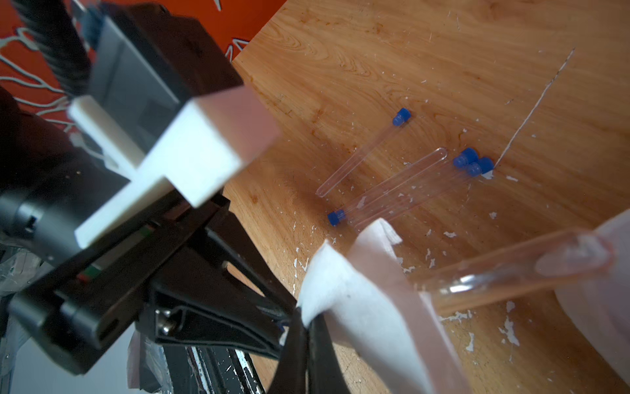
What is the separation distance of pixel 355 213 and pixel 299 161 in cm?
12.7

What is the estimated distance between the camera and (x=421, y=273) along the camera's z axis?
0.24 meters

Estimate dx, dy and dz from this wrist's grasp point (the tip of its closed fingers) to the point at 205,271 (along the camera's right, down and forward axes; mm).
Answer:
(-51, -14, 13)

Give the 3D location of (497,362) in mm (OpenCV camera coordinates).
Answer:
(166, 139, 192)

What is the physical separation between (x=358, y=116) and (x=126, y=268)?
325 mm

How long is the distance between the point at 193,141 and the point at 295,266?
0.26 meters

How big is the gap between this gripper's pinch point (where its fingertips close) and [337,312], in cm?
2.0

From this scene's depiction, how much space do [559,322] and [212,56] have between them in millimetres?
306

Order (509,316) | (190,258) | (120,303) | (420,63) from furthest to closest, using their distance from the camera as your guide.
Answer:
(420,63) → (509,316) → (190,258) → (120,303)

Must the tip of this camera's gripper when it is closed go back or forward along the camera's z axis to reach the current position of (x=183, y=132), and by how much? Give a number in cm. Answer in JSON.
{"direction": "back", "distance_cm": 3.1}

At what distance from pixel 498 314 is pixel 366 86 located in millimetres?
316

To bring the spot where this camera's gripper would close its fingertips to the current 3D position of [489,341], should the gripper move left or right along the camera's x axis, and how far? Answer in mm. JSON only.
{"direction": "right", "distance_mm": 163}

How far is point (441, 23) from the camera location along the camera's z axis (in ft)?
1.11

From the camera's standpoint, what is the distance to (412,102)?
1.027 feet

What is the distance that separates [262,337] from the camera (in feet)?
0.38

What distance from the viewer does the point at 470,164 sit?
0.25 meters

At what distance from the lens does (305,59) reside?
0.44 m

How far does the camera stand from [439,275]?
0.23 m

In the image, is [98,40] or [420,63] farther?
[420,63]

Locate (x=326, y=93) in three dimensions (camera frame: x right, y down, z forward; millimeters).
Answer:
(33, -160, 386)

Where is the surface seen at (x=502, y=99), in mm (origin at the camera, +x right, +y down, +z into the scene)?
(236, -104, 267)

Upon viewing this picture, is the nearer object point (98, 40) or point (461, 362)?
point (98, 40)

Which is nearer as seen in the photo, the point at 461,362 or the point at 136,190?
the point at 136,190

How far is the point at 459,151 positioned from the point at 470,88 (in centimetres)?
8.7

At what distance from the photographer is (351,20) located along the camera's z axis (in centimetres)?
42.7

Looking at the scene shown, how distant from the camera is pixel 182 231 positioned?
0.11m

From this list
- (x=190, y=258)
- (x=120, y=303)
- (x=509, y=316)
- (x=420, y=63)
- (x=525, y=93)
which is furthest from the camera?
(x=420, y=63)
